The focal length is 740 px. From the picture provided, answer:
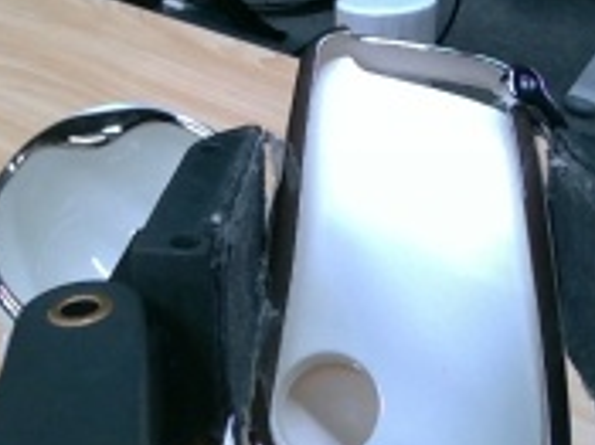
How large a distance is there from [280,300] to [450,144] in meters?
0.035

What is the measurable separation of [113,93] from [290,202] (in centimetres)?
48.2

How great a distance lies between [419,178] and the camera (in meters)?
0.100

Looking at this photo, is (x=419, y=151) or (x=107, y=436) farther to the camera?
(x=419, y=151)

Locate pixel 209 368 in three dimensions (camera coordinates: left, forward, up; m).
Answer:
(0.009, 0.077, -0.015)

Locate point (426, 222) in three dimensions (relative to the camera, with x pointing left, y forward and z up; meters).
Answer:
(-0.017, 0.097, 0.000)

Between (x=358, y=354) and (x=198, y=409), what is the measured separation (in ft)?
0.068

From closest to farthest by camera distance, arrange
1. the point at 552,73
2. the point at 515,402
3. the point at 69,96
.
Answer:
the point at 515,402
the point at 69,96
the point at 552,73

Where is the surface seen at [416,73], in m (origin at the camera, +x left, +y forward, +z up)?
(-0.020, 0.122, 0.025)

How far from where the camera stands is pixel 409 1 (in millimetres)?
133

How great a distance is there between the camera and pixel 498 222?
0.319 ft

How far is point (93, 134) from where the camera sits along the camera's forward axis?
324 mm

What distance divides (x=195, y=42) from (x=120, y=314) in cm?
54.1

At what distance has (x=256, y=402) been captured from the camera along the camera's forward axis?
0.088 meters

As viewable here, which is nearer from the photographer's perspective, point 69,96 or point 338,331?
point 338,331

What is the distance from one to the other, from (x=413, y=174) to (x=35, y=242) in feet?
0.956

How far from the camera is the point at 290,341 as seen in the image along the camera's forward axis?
91 mm

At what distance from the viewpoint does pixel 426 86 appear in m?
0.118

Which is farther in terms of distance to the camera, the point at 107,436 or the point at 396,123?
the point at 396,123

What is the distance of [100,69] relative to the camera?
572 millimetres

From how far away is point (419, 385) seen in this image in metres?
0.089

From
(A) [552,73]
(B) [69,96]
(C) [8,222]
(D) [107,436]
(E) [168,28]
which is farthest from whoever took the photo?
(A) [552,73]
